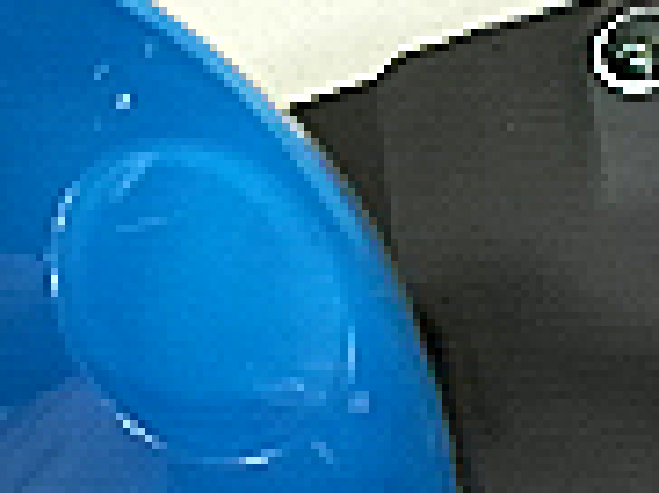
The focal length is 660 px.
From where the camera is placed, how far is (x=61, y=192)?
0.179m

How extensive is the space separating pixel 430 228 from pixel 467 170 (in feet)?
0.150

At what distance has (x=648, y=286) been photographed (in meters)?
0.392

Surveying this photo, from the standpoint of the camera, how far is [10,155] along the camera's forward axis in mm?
169

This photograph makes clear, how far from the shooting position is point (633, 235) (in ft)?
1.313

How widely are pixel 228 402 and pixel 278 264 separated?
43 millimetres

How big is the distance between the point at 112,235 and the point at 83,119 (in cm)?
3.3

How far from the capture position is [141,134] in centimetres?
16.1

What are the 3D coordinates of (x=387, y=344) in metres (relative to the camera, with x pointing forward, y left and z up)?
(0.112, -0.010, -0.017)

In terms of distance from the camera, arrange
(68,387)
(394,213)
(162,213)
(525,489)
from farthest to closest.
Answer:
(394,213) → (525,489) → (68,387) → (162,213)

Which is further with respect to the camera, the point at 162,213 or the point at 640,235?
the point at 640,235

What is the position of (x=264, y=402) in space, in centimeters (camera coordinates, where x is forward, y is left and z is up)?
(16.6, 1.7, -4.0)

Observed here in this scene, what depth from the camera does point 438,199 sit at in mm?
452

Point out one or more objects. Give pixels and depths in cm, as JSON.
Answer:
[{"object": "blue bowl", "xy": [47, 279], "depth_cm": 19.0}]

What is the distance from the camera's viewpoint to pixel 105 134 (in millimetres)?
164

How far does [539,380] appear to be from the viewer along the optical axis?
0.404m

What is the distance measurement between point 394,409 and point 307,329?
3.9 centimetres

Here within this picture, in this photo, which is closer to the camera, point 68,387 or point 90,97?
point 90,97
